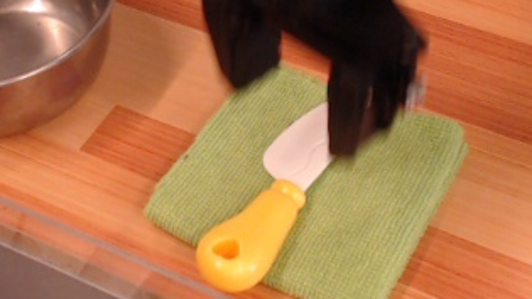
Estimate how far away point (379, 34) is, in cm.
33.1
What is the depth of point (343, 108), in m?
0.352
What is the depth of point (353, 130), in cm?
35.6
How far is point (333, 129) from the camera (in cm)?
36.6
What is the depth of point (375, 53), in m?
0.341
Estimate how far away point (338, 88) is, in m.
0.348
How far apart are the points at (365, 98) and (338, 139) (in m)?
0.030
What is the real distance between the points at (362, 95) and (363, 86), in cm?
0.4
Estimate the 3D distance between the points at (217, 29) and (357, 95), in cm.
7.1
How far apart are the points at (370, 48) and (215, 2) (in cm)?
6.6
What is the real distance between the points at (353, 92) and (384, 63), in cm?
1.4
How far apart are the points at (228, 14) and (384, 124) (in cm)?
7.1
